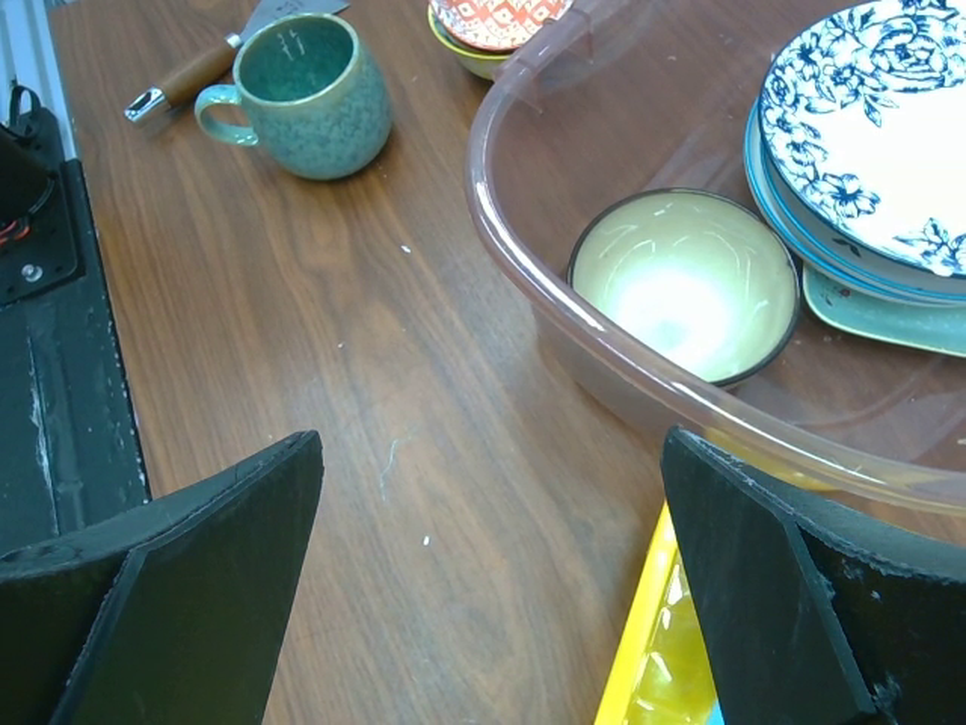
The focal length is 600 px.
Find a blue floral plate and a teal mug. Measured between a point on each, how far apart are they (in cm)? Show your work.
Blue floral plate: pixel (864, 94), depth: about 36.6 cm
Teal mug: pixel (290, 76), depth: about 45.6 cm
Difference across the image: about 39.3 cm
Depth difference = 45.6 - 36.6 = 9.0 cm
Distance = sqrt(difference across the image^2 + depth difference^2) = sqrt(39.3^2 + 9.0^2) = 40.3 cm
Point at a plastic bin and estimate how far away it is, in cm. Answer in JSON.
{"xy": [625, 98], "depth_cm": 47.7}
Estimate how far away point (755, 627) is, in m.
0.10
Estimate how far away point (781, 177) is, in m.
0.34
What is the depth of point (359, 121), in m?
0.43
